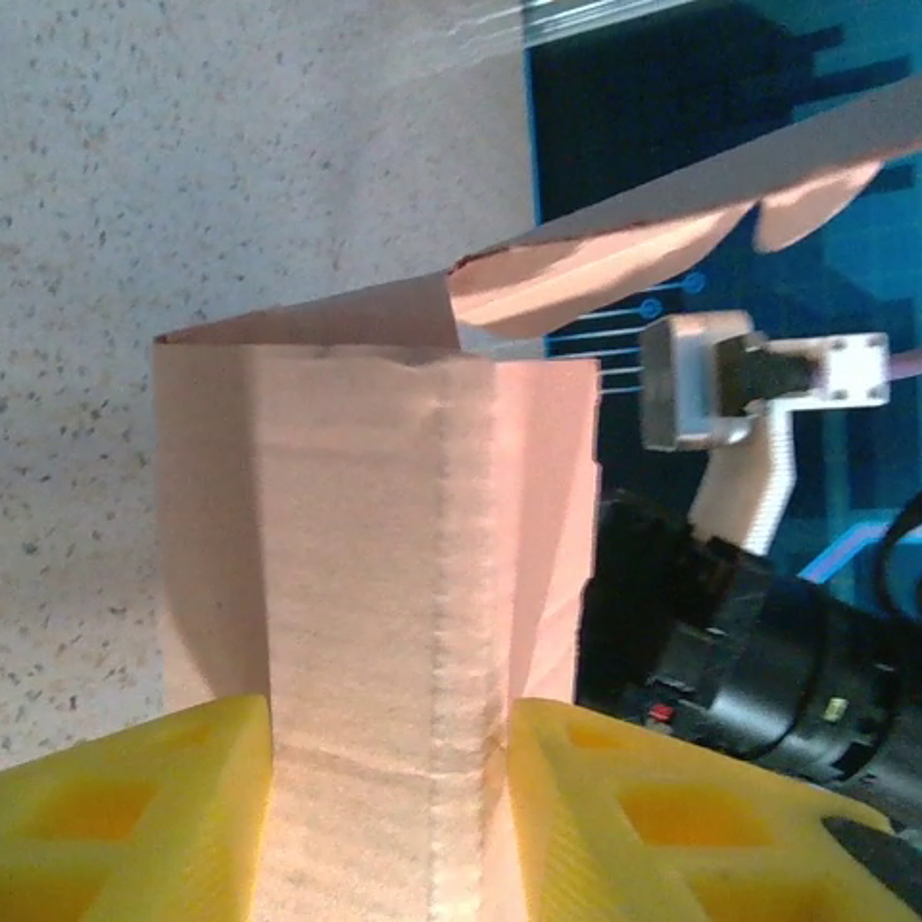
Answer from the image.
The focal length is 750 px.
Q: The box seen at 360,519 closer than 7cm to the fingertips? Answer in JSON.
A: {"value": true}
